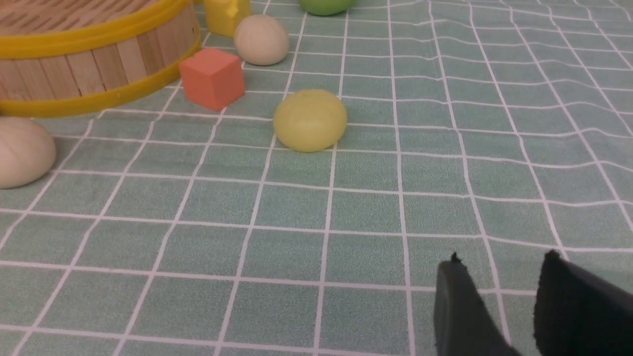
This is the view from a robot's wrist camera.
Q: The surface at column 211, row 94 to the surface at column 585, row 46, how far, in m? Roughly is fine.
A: ~0.33 m.
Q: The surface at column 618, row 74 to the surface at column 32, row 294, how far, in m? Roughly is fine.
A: ~0.43 m.
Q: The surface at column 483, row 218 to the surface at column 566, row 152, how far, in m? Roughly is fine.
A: ~0.09 m.
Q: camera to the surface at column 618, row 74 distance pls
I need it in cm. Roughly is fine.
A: ~36 cm.
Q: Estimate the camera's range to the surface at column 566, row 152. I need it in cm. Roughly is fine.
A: ~30 cm.
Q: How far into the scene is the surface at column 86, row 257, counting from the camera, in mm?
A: ~243 mm.
